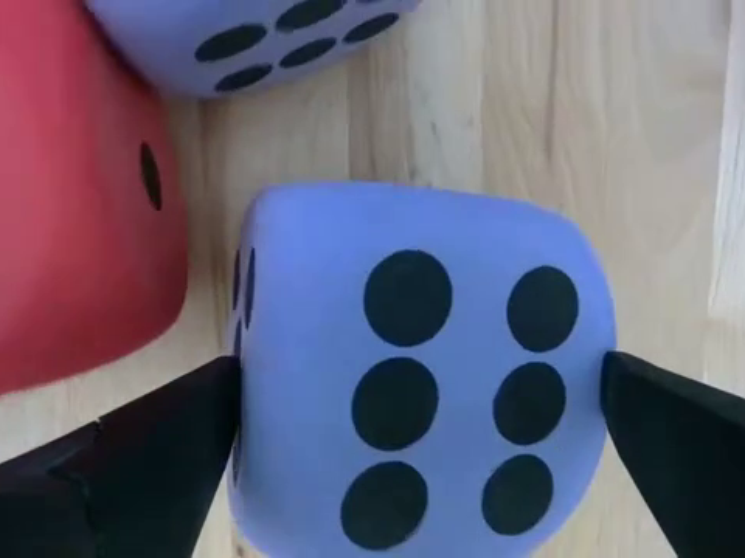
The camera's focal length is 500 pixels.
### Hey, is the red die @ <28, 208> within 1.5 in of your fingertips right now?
no

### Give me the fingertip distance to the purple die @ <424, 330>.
1.4 cm

